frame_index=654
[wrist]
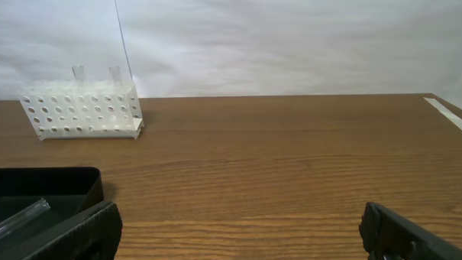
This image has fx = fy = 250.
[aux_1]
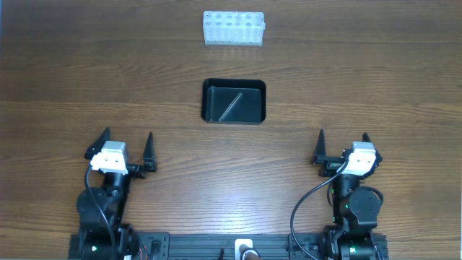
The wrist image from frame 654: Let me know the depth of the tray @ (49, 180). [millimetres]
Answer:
about 326 millimeters
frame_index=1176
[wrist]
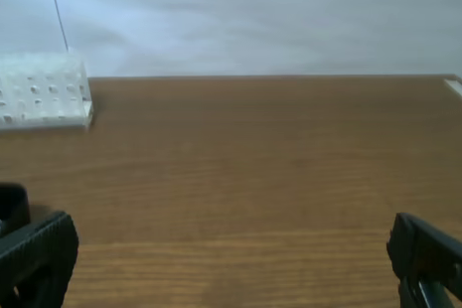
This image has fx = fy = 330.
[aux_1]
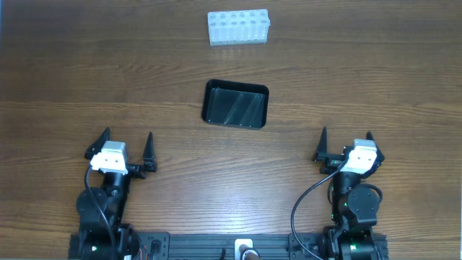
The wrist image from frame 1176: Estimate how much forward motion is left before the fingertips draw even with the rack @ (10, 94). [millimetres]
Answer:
about 312 millimeters
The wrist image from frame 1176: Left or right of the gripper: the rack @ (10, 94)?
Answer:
left
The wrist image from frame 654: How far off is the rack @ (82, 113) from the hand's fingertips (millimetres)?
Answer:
about 443 millimeters
